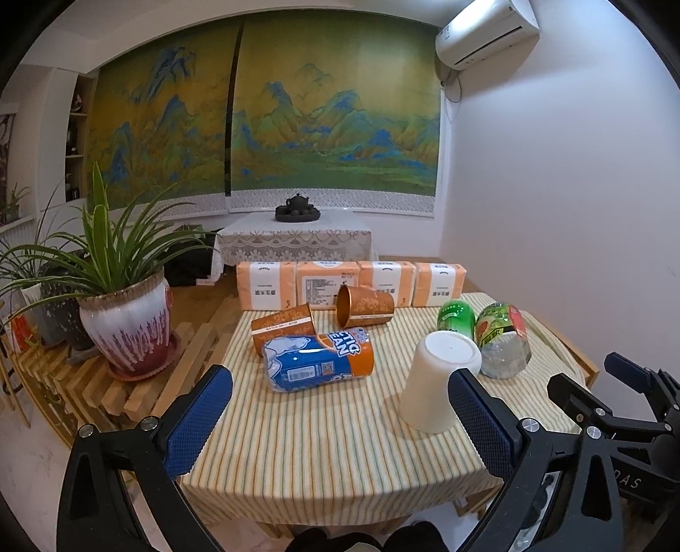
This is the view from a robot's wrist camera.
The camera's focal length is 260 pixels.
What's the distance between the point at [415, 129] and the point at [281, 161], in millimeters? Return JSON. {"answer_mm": 985}
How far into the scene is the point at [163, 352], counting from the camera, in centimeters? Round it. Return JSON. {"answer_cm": 33}
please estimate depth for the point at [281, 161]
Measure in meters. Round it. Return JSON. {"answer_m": 1.66}
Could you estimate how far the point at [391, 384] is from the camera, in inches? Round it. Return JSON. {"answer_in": 13}
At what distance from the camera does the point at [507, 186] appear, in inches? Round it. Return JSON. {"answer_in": 45}
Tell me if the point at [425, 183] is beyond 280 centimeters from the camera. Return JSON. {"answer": false}
